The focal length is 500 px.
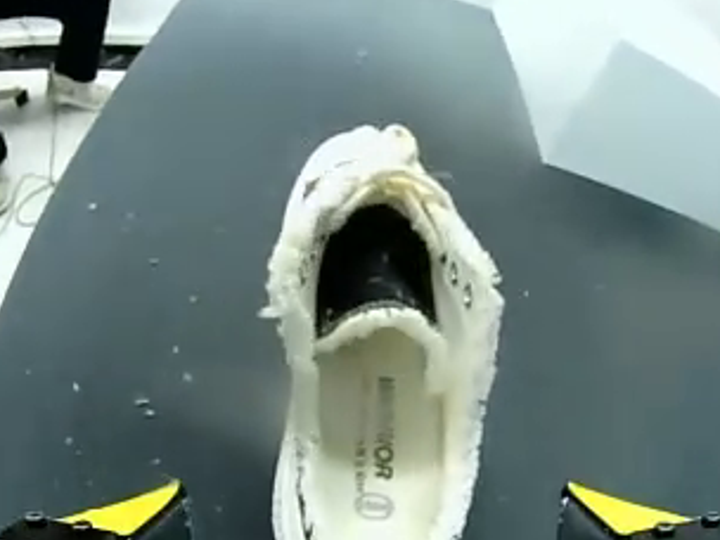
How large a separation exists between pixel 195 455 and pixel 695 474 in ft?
1.04

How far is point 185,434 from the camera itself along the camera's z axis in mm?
219

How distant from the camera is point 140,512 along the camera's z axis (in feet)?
0.28

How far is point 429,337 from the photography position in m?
0.19

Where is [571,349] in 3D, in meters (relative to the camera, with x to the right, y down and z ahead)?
(0.139, 0.050, 0.306)

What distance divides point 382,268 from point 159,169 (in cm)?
19.1

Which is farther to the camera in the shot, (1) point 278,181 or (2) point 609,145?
(2) point 609,145

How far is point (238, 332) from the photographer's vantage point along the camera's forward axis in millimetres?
259

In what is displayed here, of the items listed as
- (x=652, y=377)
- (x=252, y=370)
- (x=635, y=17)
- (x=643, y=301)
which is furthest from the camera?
(x=635, y=17)

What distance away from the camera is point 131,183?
305mm

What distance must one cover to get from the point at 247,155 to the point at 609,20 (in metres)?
0.31

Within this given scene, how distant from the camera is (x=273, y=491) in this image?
213 mm

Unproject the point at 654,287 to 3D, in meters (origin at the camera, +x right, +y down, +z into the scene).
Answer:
(0.245, 0.010, 0.366)

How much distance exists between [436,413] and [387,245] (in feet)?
0.26

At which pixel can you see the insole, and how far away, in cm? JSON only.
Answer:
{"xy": [377, 455], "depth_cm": 21.4}

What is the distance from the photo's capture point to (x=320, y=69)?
0.43m

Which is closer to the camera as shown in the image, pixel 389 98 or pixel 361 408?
pixel 361 408

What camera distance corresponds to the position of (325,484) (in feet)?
0.63
